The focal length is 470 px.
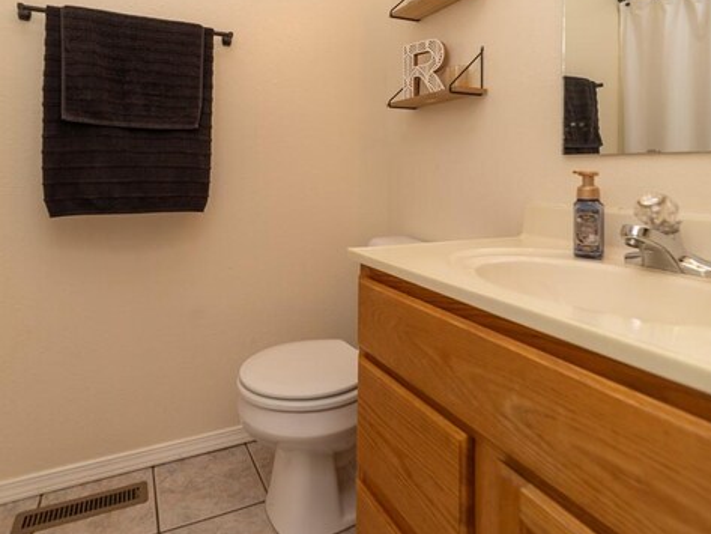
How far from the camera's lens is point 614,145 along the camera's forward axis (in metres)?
1.00

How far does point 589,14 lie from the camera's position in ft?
3.37

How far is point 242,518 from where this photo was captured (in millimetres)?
1331

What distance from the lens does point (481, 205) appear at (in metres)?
1.33

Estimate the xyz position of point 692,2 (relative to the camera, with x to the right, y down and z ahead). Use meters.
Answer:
(0.61, -0.48, 0.87)

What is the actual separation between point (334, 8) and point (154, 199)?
37.7 inches

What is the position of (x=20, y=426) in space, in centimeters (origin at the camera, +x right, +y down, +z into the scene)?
(-101, 48, 135)

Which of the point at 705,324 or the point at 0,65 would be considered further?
the point at 0,65

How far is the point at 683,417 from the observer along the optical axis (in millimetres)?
417

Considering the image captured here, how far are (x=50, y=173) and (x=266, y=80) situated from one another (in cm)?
75

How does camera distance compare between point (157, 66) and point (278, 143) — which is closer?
point (157, 66)

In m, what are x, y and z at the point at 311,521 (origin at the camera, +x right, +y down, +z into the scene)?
(-0.12, 0.68, 1.27)

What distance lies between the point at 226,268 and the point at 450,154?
83 centimetres

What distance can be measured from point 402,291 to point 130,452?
1212 millimetres

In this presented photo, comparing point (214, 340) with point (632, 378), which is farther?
point (214, 340)

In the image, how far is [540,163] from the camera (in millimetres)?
1148

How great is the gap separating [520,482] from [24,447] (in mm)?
1459

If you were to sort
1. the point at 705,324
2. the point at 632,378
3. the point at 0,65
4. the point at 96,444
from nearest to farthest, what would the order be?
the point at 632,378
the point at 705,324
the point at 0,65
the point at 96,444

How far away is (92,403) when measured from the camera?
144cm

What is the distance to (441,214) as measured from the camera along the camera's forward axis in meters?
1.50

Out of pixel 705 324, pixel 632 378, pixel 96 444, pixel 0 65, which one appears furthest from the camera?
pixel 96 444

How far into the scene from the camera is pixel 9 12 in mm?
1201

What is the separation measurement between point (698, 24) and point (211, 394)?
163 cm
